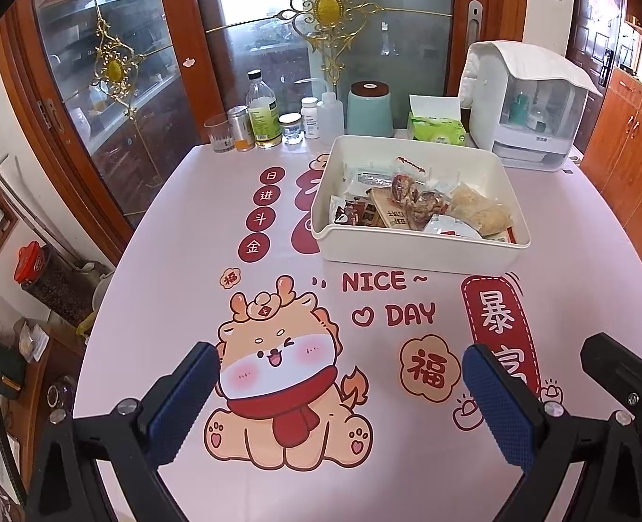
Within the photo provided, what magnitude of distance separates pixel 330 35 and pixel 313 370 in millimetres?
685

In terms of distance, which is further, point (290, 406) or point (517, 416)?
point (290, 406)

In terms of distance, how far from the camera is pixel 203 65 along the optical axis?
0.564 meters

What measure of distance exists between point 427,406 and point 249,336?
0.810 ft

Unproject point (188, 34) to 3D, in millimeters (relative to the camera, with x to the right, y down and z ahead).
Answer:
(-332, -548, 491)

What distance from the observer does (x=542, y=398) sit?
26.7 cm

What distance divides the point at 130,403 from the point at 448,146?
561 millimetres

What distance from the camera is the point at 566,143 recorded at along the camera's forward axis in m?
0.455

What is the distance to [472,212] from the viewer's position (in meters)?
0.374

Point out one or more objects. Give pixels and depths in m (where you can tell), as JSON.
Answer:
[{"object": "white storage box", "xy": [529, 118], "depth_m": 0.456}, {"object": "white rectangular bin", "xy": [415, 252], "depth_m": 0.379}, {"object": "green tissue pack", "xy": [437, 125], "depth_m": 0.570}, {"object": "teal canister", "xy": [370, 108], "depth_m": 0.568}, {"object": "glass", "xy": [219, 134]}]

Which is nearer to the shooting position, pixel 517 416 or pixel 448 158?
pixel 517 416

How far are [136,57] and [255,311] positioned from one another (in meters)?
0.798

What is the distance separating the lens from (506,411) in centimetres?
6.7

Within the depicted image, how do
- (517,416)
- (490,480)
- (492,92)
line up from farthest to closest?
1. (492,92)
2. (490,480)
3. (517,416)

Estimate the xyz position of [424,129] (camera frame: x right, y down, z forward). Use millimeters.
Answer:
(227, -295, 574)

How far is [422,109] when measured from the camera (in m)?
0.582

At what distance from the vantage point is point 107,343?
0.386 m

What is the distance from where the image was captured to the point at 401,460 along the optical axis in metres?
0.261
